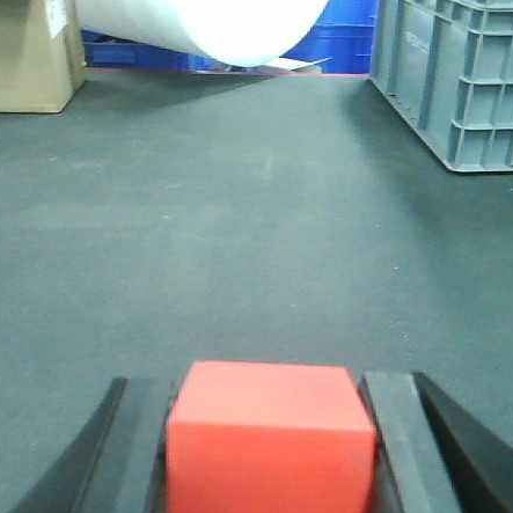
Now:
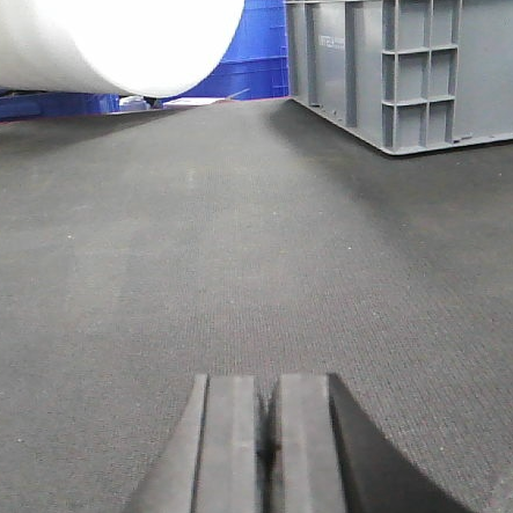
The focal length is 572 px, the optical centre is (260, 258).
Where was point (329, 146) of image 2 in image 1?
[397, 147]
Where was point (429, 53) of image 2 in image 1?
[502, 86]
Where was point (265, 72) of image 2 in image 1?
[349, 39]
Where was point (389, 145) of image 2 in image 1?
[451, 161]
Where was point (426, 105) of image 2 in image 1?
[492, 131]
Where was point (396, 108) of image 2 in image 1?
[463, 130]
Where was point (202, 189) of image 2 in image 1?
[277, 181]
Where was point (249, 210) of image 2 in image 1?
[316, 211]
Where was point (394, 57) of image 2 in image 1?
[469, 85]
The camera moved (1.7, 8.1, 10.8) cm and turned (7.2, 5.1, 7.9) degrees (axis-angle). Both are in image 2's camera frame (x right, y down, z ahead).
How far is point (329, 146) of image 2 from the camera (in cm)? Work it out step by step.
In image 1: (397, 147)
Lens distortion: small
With the camera's turn undone = (397, 147) rotated by (-7.2, -5.1, -7.9) degrees = (331, 208)
Disparity in y = 208 − 146 = 62 px
Pixels from centre = 208 − 258 = -50 px
Depth = (focal length × move down − pixels from centre × move ahead) ÷ disparity = (572 × 8.1 − (-50) × 10.8) ÷ 62 = (4633.2 − (-540)) ÷ 62 = 5173.2 ÷ 62 = 83.4 cm
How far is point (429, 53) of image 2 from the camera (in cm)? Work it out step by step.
In image 1: (502, 86)
Lens distortion: small
With the camera's turn undone = (502, 86) rotated by (-7.2, -5.1, -7.9) degrees = (418, 140)
Disparity in y = 140 − 53 = 87 px
Pixels from centre = 140 − 258 = -118 px
Depth = (focal length × move down − pixels from centre × move ahead) ÷ disparity = (572 × 8.1 − (-118) × 10.8) ÷ 87 = (4633.2 − (-1274.4)) ÷ 87 = 5907.6 ÷ 87 = 67.9 cm
